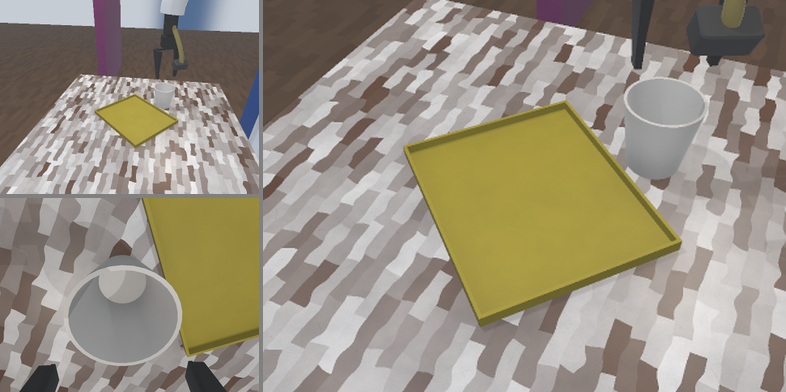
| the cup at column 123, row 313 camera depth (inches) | 7 |
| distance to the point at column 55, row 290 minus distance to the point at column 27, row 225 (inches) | 1 |
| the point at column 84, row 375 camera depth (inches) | 10 |
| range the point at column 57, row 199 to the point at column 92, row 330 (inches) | 5 |
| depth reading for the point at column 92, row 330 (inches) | 6 |
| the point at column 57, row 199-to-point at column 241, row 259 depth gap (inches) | 1 |
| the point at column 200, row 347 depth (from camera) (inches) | 9 |
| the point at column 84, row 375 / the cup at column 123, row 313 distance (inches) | 5 |
